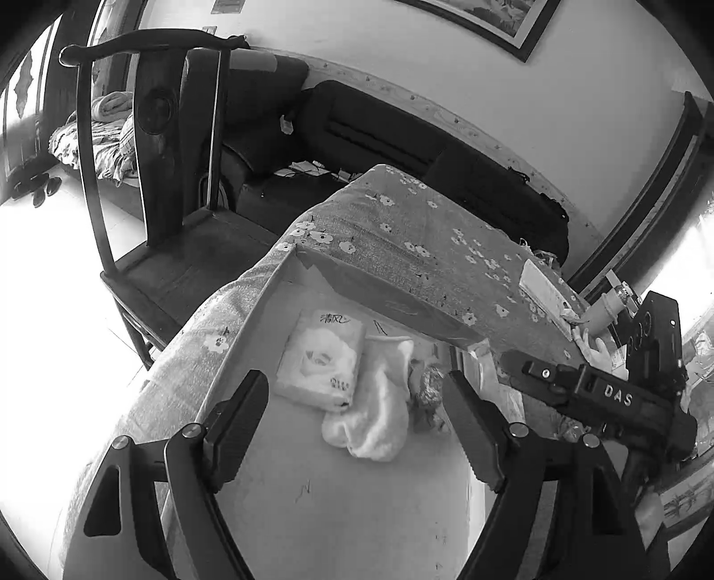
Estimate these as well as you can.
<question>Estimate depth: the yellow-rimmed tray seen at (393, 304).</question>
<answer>In this image, the depth of the yellow-rimmed tray seen at (393, 304) is roughly 0.271m.</answer>
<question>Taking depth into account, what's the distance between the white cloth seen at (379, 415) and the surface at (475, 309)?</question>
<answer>The real-world distance between the white cloth seen at (379, 415) and the surface at (475, 309) is approximately 0.253m.</answer>
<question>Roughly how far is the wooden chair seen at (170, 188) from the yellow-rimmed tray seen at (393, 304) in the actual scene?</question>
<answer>From the wooden chair seen at (170, 188) to the yellow-rimmed tray seen at (393, 304) it is 0.590m.</answer>
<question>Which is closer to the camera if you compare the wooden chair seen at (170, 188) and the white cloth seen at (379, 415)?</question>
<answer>Between the wooden chair seen at (170, 188) and the white cloth seen at (379, 415), the one closer to the camera is the white cloth.</answer>
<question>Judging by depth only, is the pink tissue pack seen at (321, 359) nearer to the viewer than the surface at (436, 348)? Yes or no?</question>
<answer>yes</answer>
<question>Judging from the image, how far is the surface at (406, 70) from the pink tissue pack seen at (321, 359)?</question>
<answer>Going straight from the surface at (406, 70) to the pink tissue pack seen at (321, 359) covers 1.765m.</answer>
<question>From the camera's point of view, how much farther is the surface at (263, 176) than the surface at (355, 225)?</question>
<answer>From the camera, the surface at (263, 176) is more distant than the surface at (355, 225) by 0.712m.</answer>
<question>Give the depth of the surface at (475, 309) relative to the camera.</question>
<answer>From where the picture was taken, the surface at (475, 309) is about 0.372m away.</answer>
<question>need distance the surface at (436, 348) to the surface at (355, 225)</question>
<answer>Taking depth into account, the surface at (436, 348) and the surface at (355, 225) are 0.202m apart.</answer>
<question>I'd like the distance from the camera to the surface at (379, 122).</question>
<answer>The distance between the lens and the surface at (379, 122) is 1.282m.</answer>
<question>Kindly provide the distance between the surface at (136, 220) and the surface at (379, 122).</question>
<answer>The 3D distance between the surface at (136, 220) and the surface at (379, 122) comes to 1.478m.</answer>
